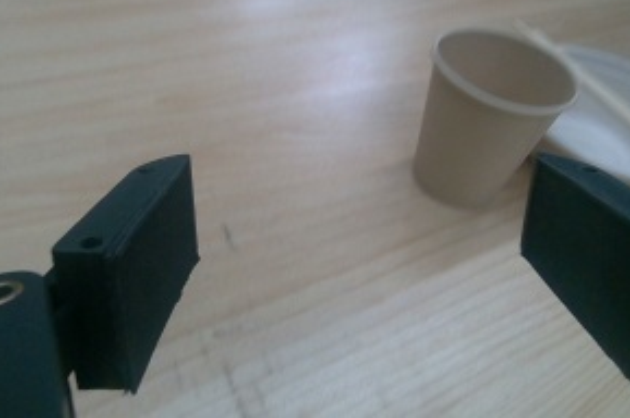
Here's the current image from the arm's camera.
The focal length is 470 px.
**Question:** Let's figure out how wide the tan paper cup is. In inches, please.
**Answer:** 2.5

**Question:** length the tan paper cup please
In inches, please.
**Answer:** 3.9

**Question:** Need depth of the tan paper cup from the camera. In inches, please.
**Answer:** 8.5

